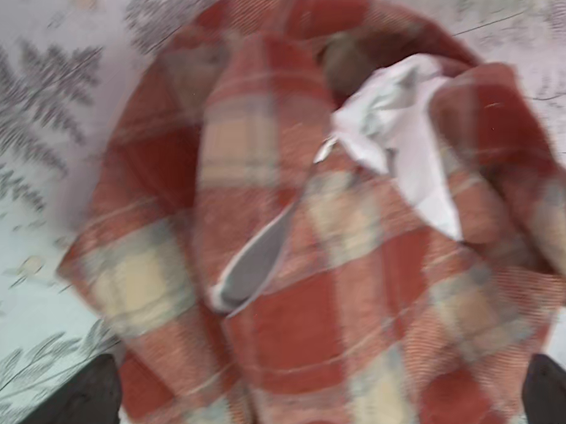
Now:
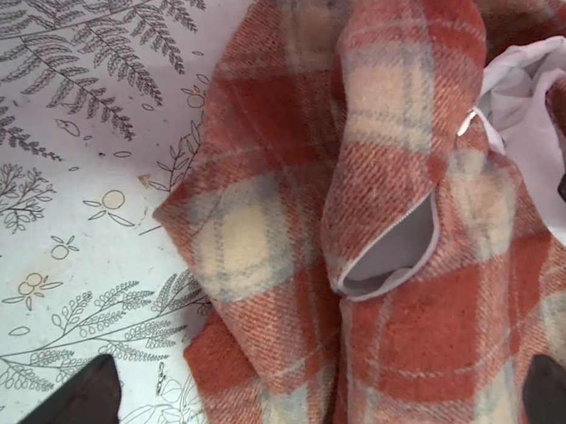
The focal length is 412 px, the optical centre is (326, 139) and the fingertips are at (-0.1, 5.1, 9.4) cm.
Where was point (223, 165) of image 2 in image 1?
[112, 222]
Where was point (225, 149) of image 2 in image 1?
[114, 208]
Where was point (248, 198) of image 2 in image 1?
[141, 246]
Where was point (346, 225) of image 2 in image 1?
[207, 257]
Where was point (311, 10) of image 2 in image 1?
[197, 67]
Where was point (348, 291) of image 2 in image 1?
[230, 310]
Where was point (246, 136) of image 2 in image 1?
[139, 191]
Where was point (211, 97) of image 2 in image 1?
[106, 162]
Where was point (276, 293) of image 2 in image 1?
[180, 322]
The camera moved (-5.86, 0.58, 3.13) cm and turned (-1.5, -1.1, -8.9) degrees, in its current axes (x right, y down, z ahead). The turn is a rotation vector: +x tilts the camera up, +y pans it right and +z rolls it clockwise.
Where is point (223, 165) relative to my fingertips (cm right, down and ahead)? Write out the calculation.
Match in image 1: (112, 222)
Lens distortion: small
Without the rotation = (112, 222) rotated by (1.5, 1.1, 8.9) degrees = (113, 177)
Disparity in x = 113 − 223 = -110 px
Pixels from centre = 113 − 326 = -213 px
Depth = (focal length × move right − pixels from centre × move ahead) / disparity = (412 × (-5.86) − (-213) × 3.13) / (-110) = (-2414.32 − (-666.69)) / (-110) = -1747.63 / (-110) = 15.9 cm
Right of the camera = (x − centre x) × depth / focal length = (223 − 326) × 15.9 / 412 = -4.0 cm
Down from the camera = (y − centre y) × depth / focal length = (165 − 139) × 15.9 / 412 = 1.0 cm
Offset = (right, down, depth) − fingertips = (-4.0, 1.0, 15.9) − (-0.1, 5.1, 9.4) = (-3.9, -4.1, 6.5) cm
Between the fingers? no
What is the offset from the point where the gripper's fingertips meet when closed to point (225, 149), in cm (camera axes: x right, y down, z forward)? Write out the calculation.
Match in image 1: (114, 208)
Lens distortion: small
Without the rotation = (114, 208) rotated by (1.5, 1.1, 8.9) degrees = (117, 164)
Disparity in x = 117 − 225 = -108 px
Pixels from centre = 117 − 326 = -209 px
Depth = (focal length × move right − pixels from centre × move ahead) / disparity = (412 × (-5.86) − (-209) × 3.13) / (-108) = (-2414.32 − (-654.17)) / (-108) = -1760.15 / (-108) = 16.3 cm
Right of the camera = (x − centre x) × depth / focal length = (225 − 326) × 16.3 / 412 = -4.0 cm
Down from the camera = (y − centre y) × depth / focal length = (149 − 139) × 16.3 / 412 = 0.4 cm
Offset = (right, down, depth) − fingertips = (-4.0, 0.4, 16.3) − (-0.1, 5.1, 9.4) = (-3.9, -4.7, 6.9) cm
Between the fingers? no
